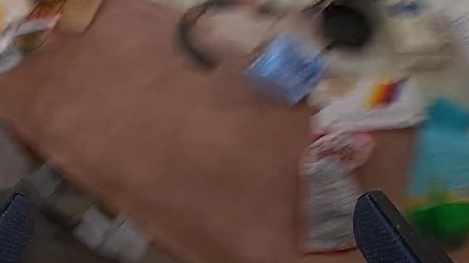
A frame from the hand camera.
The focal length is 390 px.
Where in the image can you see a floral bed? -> Can't see any floral bed.
Locate a teal-and-green packet with one point. -> (450,175)
Find the silver-and-red wrapper and give the pixel. -> (327,194)
The blue packet at (284,66): how wide, in centimetres? Digits only. -> 9.5
